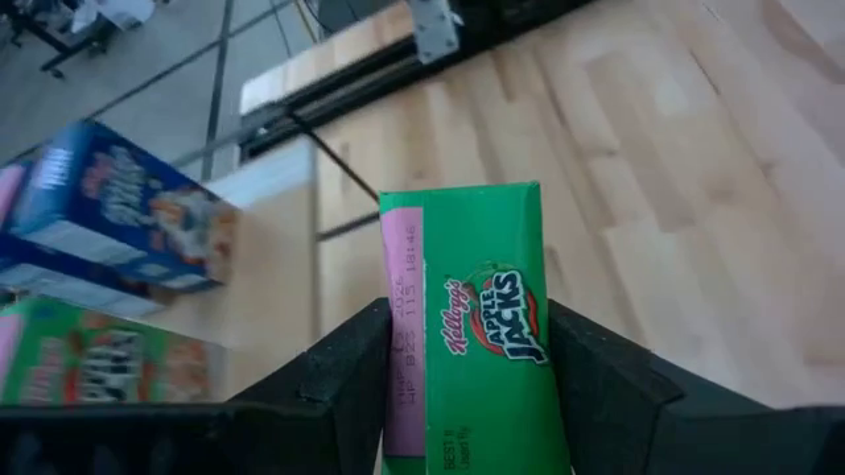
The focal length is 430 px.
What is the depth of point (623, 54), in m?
0.443
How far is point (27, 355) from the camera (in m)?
0.196
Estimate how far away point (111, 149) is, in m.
0.268
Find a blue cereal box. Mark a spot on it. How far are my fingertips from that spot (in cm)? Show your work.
Where the fingertips would meet: pixel (465, 316), depth ≈ 11.0 cm
Blue cereal box: pixel (110, 209), depth ≈ 25.6 cm
Forward = object depth - fingertip depth = 25.6 - 11.0 = 14.6 cm
Right of the fingertips ≈ -20.1 cm
Down from the fingertips ≈ -3.9 cm
Distance = √(forward² + right² + down²) = √(14.6² + (-20.1)² + (-3.9)²) = 25.1 cm
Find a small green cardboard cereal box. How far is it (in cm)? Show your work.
Position in the image: (462, 232)
Opposite edges: (393, 338), (547, 328)
Size in pixels = √((547 - 393)² + (338 - 328)²) = 154 px
True size ≈ 3.3 cm
Depth = focal length · true size / size in pixels = 430 · 3.3 / 154 = 9.2 cm
